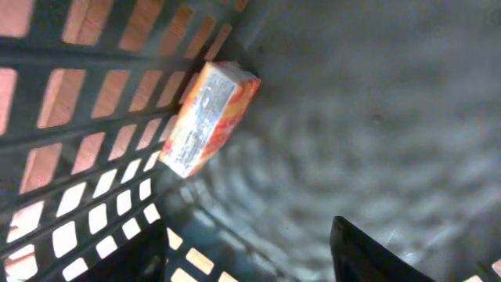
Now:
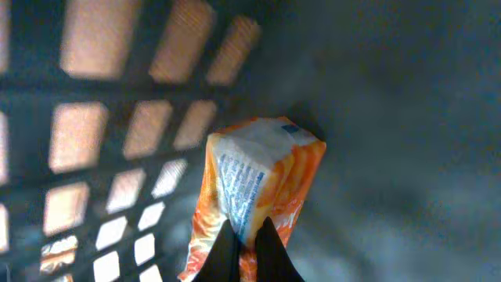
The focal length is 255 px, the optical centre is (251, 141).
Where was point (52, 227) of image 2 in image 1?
[113, 155]
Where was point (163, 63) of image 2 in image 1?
[189, 49]
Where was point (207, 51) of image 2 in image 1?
[207, 43]
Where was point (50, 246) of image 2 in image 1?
[106, 172]
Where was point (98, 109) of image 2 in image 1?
[158, 74]
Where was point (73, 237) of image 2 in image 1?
[116, 168]
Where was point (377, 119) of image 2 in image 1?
[294, 78]
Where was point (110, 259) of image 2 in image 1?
[126, 194]
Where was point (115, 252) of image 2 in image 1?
[129, 189]
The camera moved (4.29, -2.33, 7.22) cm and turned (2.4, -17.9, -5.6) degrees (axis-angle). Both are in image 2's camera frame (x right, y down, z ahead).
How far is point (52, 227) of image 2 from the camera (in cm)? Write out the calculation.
Same point in image 1: (113, 155)
Lens distortion: small
Corrected for the turn = (113, 155) rotated by (-2.4, 17.9, 5.6) degrees = (202, 155)
Disparity in x = 202 - 52 = 150 px
Pixels from centre = 202 - 251 = -49 px
Depth = (focal length × move right - pixels from centre × move ahead) / disparity = (255 × 4.29 - (-49) × 7.22) / 150 = (1093.95 - (-353.78)) / 150 = 1447.73 / 150 = 9.7 cm
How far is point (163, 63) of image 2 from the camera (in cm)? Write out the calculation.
Same point in image 1: (189, 49)
Lens distortion: small
Corrected for the turn = (189, 49) rotated by (-2.4, 17.9, 5.6) degrees = (278, 61)
Disparity in x = 278 - 163 = 115 px
Pixels from centre = 278 - 251 = 27 px
Depth = (focal length × move right - pixels from centre × move ahead) / disparity = (255 × 4.29 - 27 × 7.22) / 115 = (1093.95 - 194.94) / 115 = 899.01 / 115 = 7.8 cm
